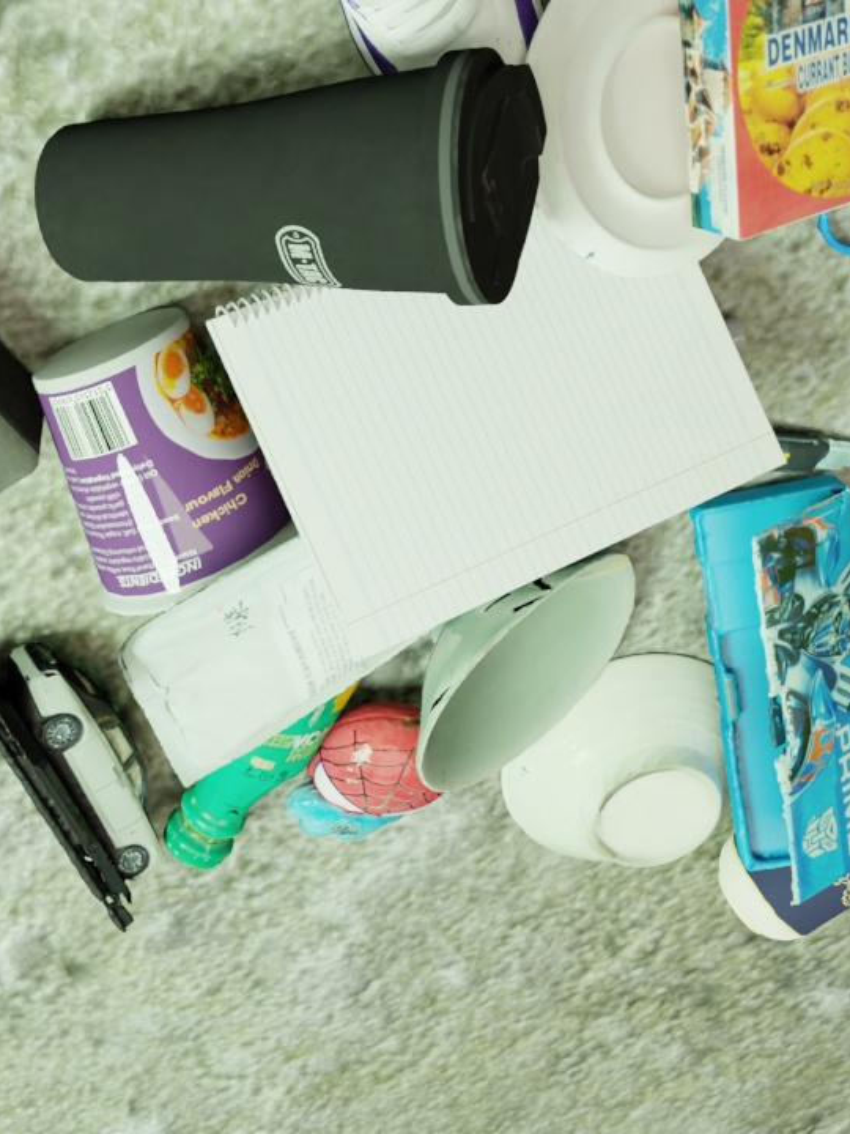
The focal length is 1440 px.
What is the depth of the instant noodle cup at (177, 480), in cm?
73.6
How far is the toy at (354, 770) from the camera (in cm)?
90.5
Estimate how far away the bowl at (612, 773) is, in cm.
93.8
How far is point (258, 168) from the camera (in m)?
0.59
